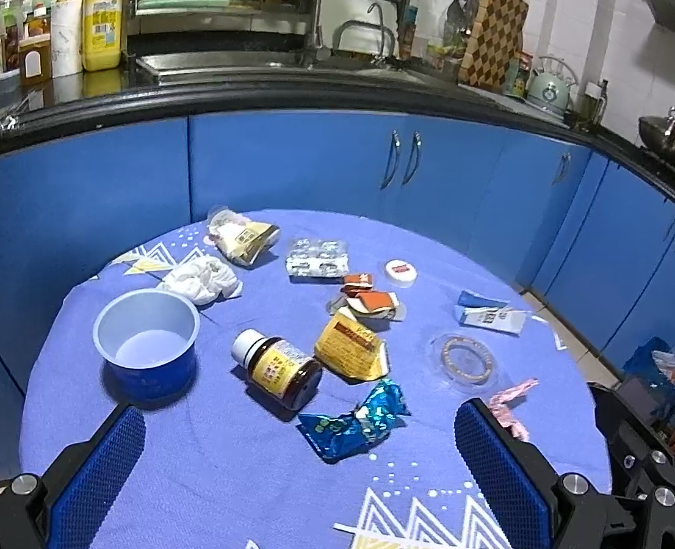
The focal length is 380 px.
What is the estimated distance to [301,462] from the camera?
250 millimetres

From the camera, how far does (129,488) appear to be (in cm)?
20.0

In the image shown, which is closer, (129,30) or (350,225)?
(350,225)

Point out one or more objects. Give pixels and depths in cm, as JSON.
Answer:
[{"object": "white crumpled tissue", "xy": [203, 281], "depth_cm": 34.6}, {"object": "yellow creased packet", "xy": [353, 348], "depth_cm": 31.4}, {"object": "crumpled shiny blue foil wrapper", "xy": [356, 421], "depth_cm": 25.8}, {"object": "blue plastic cup", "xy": [148, 348], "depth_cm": 29.0}, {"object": "silver blister pack", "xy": [317, 261], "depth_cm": 44.4}]

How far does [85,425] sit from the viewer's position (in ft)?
0.733

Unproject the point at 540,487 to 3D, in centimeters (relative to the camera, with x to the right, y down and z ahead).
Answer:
(4.7, 4.6, 6.6)

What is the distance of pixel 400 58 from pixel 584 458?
1.168 meters

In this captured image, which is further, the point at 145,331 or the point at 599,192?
the point at 599,192

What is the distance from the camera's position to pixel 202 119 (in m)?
0.431

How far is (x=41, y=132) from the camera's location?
0.311 meters

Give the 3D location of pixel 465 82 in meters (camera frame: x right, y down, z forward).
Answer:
(0.469, -0.688, 1.166)

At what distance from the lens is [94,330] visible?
0.776 ft

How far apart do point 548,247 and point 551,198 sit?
14.34 inches

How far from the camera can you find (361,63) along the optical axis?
0.979 metres

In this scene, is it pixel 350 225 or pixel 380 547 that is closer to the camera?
pixel 380 547

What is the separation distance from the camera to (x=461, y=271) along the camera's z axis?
0.500m

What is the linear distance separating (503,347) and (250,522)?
1.050 feet

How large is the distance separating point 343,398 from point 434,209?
60.3cm
